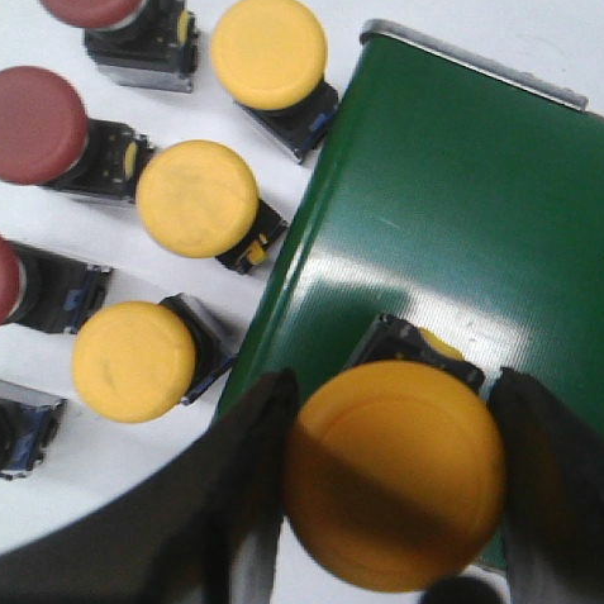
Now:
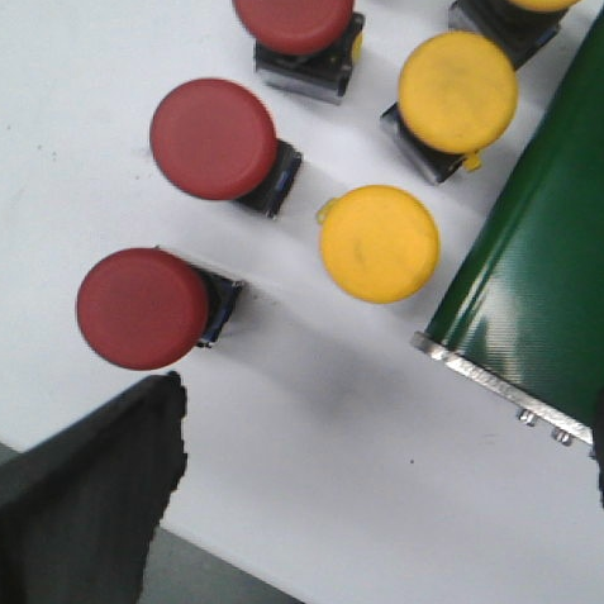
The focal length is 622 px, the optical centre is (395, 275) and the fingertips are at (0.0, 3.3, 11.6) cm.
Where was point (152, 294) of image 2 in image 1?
out of view
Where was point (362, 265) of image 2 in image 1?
[112, 386]
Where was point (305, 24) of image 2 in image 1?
[34, 158]
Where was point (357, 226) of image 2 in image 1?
[103, 349]
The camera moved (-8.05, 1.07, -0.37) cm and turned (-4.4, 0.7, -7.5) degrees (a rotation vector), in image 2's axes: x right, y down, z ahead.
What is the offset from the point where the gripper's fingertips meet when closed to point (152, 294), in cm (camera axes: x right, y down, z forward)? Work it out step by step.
Same point in image 1: out of view, so can't triangulate
Depth ≈ 19.2 cm
Right of the camera = (x - centre x) × depth / focal length = (152 - 395) × 19.2 / 622 = -7.5 cm
Down from the camera = (y - centre y) × depth / focal length = (294 - 275) × 19.2 / 622 = 0.6 cm
From the fingertips = (right, down, depth) - fingertips = (-7.5, 0.6, 19.2) - (0.0, 3.3, 11.6) = (-7.5, -2.7, 7.6) cm
Between the fingers? no
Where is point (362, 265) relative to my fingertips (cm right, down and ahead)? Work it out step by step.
Same point in image 1: (112, 386)
Lens distortion: small
Without the rotation = (112, 386) rotated by (4.4, -0.7, 7.5) degrees = (96, 300)
Disparity in x = 96 - 362 = -266 px
Pixels from centre = 96 - 395 = -299 px
Depth = (focal length × move right - pixels from centre × move ahead) / disparity = (622 × (-8.05) - (-299) × (-0.37)) / (-266) = (-5007.1 - 110.63) / (-266) = -5117.73 / (-266) = 19.2 cm
Right of the camera = (x - centre x) × depth / focal length = (362 - 395) × 19.2 / 622 = -1.0 cm
Down from the camera = (y - centre y) × depth / focal length = (265 - 275) × 19.2 / 622 = -0.3 cm
From the fingertips = (right, down, depth) - fingertips = (-1.0, -0.3, 19.2) - (0.0, 3.3, 11.6) = (-1.0, -3.6, 7.6) cm
Between the fingers? no
